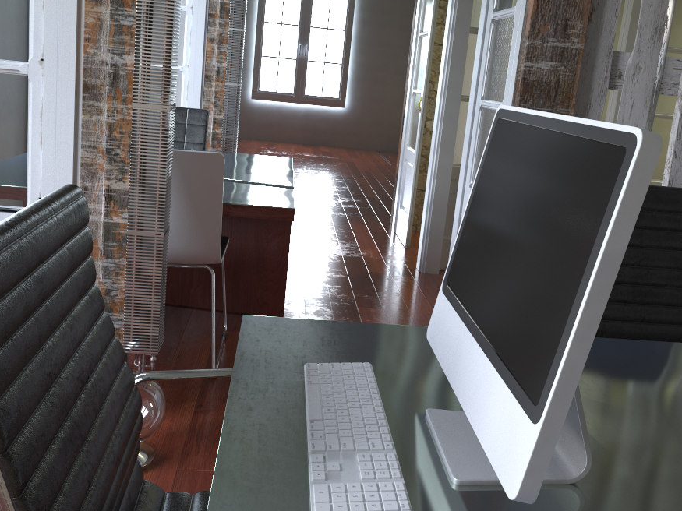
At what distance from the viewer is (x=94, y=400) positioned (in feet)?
3.42

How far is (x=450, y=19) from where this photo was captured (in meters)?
4.20

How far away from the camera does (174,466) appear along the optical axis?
2.20 metres

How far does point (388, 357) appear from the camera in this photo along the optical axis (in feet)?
4.27

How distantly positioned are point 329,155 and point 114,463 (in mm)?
9647

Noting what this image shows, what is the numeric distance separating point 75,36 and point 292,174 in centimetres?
192

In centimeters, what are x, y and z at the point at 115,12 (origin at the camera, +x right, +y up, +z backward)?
(-67, 72, -201)

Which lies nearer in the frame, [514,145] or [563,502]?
[563,502]

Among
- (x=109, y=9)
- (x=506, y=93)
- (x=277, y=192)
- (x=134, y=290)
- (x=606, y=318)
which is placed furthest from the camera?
(x=277, y=192)

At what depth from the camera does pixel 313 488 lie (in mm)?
867

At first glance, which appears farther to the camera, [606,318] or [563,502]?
[606,318]

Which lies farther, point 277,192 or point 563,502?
point 277,192

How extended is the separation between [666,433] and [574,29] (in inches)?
52.7

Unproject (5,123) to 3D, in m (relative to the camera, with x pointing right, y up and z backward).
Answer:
(-1.03, 0.41, -2.10)

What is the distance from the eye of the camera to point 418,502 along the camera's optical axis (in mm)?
873

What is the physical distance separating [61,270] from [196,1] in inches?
173

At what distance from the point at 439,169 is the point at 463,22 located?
3.04 ft

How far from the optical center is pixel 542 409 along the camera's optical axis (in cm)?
74

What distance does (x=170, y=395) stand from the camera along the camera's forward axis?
2640mm

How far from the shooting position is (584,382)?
1.28 m

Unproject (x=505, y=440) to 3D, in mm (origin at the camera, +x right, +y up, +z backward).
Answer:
(189, -212, -811)

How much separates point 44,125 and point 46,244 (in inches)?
52.3

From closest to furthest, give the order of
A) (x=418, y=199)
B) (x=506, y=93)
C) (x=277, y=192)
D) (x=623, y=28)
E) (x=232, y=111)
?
1. (x=506, y=93)
2. (x=277, y=192)
3. (x=623, y=28)
4. (x=232, y=111)
5. (x=418, y=199)
